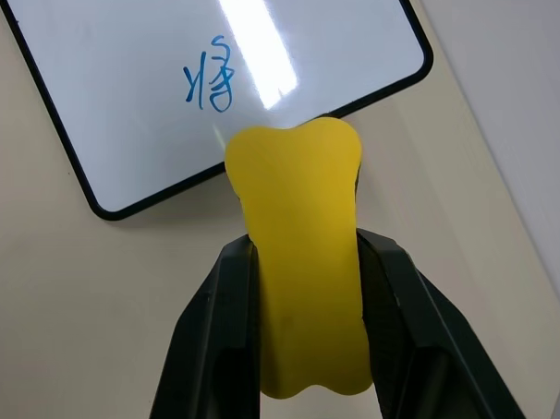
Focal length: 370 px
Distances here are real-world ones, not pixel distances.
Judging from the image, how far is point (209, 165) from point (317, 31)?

Around 9.2 cm.

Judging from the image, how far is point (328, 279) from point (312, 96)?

Around 13.6 cm.

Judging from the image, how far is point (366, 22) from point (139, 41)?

Around 12.3 cm.

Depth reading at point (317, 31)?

Around 19.6 cm.

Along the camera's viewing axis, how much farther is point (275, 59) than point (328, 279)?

Around 11.2 cm.

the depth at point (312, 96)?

Around 19.5 cm.

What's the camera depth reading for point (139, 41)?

Around 19.5 cm.

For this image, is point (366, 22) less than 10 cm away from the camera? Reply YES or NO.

NO.

